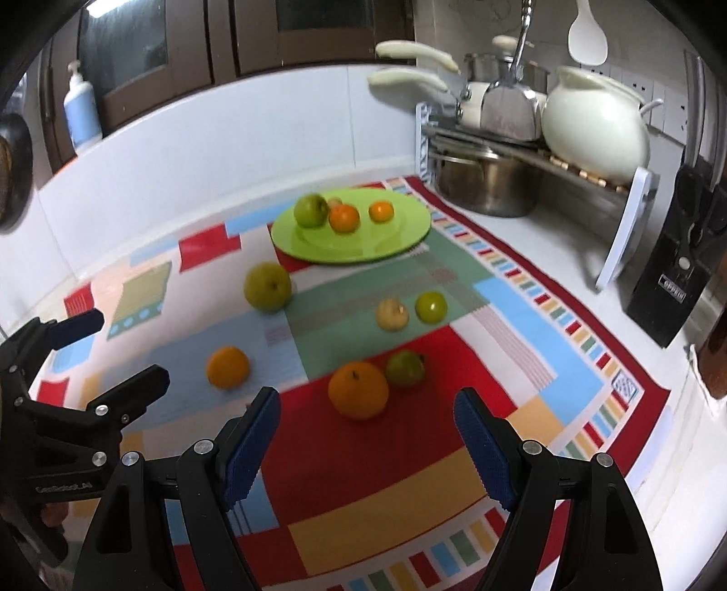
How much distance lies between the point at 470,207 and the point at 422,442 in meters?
0.375

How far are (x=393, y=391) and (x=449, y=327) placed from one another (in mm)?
82

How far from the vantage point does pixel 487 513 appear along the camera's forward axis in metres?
0.131

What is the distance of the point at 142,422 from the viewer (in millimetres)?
180

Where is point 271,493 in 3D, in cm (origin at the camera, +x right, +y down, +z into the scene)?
(-6.4, 12.0, 14.9)

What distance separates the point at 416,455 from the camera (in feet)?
0.548

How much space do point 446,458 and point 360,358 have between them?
4.18 inches

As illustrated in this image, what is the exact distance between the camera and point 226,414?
0.192m

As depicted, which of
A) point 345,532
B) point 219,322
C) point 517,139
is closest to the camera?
point 345,532

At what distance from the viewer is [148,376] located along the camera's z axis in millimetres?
107

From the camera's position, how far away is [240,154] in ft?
1.189

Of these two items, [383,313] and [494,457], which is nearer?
[494,457]

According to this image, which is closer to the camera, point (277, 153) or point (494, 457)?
point (494, 457)

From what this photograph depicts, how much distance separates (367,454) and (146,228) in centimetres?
48.2

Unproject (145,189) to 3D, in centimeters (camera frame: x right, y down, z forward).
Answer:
(-35.9, -19.8, 31.1)

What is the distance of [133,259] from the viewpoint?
34.7 cm

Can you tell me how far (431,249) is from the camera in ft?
1.105
